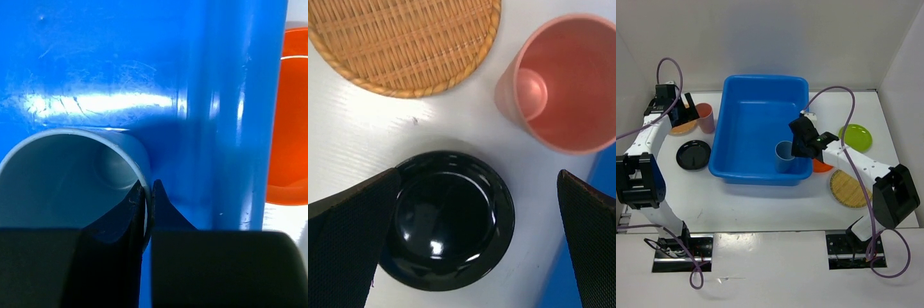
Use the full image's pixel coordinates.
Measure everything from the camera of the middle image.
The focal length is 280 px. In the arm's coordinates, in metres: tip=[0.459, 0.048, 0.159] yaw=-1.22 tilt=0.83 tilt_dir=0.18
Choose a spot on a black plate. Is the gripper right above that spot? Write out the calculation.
Black plate: at (447, 221)
Going straight down, the gripper lands at: (458, 150)
Error right in the image ≈ -0.012 m
Error up in the image ≈ -0.076 m
Image right, in the arm's axes = (cos(yaw), sin(yaw)) = (cos(-1.22), sin(-1.22)) = (0.344, -0.939)
Image up, in the arm's axes = (-sin(yaw), cos(yaw)) = (0.939, 0.344)
Move = error right · image right + error up · image up = -0.012 · (0.344, -0.939) + (-0.076) · (0.939, 0.344) = (-0.075, -0.015) m
New position = tip + move = (0.459, 0.048) + (-0.075, -0.015) = (0.384, 0.033) m
Distance to move = √((-0.075)² + (-0.015)²) = 0.076 m
Lined up (within 0.02 m)? 0.076 ≥ 0.02, so no
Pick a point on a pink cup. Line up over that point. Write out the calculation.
Pink cup: at (578, 84)
Going straight down, the gripper lands at: (458, 150)
Error right in the image ≈ 0.097 m
Error up in the image ≈ 0.060 m
Image right, in the arm's axes = (cos(yaw), sin(yaw)) = (cos(-1.22), sin(-1.22)) = (0.344, -0.939)
Image up, in the arm's axes = (-sin(yaw), cos(yaw)) = (0.939, 0.344)
Move = error right · image right + error up · image up = 0.097 · (0.344, -0.939) + 0.060 · (0.939, 0.344) = (0.090, -0.070) m
New position = tip + move = (0.459, 0.048) + (0.090, -0.070) = (0.549, -0.022) m
Distance to move = √(0.090² + (-0.070)²) = 0.114 m
Lined up to begin with (within 0.02 m)? 0.114 ≥ 0.02, so no
